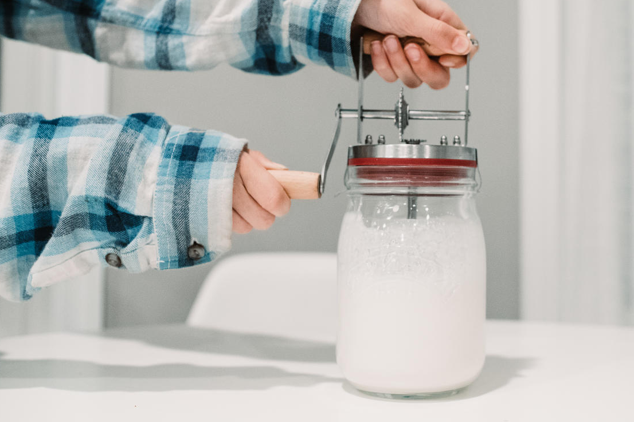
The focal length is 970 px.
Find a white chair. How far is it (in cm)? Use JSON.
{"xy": [271, 296], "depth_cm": 145.9}
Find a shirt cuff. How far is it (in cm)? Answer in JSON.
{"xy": [195, 196], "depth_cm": 74.1}
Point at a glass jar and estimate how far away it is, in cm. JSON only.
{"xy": [411, 272], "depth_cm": 72.7}
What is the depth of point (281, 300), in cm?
145.4
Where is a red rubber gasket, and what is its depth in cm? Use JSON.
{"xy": [410, 161], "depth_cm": 73.8}
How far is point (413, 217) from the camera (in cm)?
75.2
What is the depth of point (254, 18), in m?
0.899
